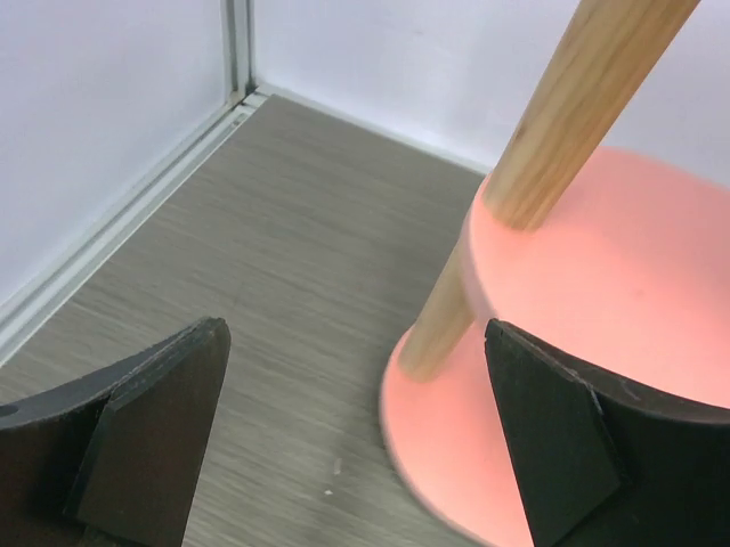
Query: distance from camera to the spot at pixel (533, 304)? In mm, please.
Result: Approximately 172 millimetres
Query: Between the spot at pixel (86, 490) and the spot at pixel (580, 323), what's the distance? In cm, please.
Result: Approximately 16.2 centimetres
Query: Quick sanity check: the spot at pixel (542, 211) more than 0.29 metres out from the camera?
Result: No
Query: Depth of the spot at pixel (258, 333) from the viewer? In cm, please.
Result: Approximately 35.7 centimetres
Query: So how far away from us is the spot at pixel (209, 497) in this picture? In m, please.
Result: Approximately 0.283 metres
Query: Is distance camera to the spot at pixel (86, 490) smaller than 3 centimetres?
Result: No
